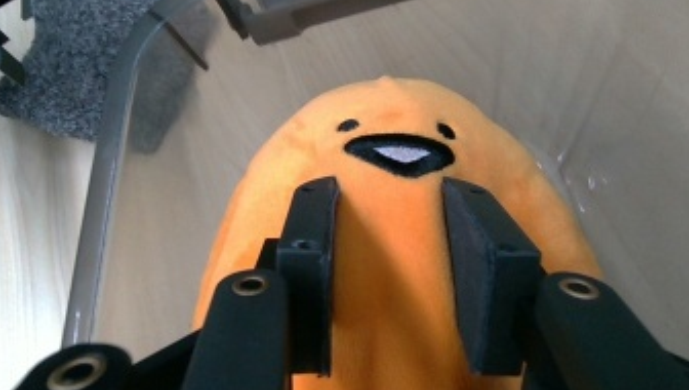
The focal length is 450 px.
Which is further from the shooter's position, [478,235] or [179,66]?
[179,66]

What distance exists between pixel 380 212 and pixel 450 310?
1.06 inches

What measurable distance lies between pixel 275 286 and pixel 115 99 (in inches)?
3.65

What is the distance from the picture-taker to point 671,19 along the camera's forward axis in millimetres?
112

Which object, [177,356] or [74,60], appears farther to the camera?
[74,60]

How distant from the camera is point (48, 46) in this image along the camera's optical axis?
0.298 meters

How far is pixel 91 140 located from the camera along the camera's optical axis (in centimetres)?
29.3

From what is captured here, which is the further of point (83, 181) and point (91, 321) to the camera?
point (83, 181)

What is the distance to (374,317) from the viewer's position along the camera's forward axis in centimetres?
9.1

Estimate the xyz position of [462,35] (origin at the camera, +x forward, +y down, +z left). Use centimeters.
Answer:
(26.0, -9.4, -7.0)

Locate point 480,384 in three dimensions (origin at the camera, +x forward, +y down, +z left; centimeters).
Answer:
(8.4, 3.5, -2.5)

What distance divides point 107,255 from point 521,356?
9.7 centimetres

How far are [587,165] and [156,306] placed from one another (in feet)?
0.773

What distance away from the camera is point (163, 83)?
0.465 feet

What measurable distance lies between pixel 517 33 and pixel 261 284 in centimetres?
23.7

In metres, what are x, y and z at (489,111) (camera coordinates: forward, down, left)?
(0.239, -0.045, -0.078)

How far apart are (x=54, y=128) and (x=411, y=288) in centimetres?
29.3

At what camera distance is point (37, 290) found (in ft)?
0.904

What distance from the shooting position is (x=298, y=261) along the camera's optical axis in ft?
0.244

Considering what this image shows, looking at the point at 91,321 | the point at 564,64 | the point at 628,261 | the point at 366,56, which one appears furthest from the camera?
the point at 366,56

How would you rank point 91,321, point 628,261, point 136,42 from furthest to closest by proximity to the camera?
point 628,261 > point 136,42 > point 91,321

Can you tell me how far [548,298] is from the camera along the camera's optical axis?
66mm

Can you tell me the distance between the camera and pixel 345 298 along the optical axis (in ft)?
0.302
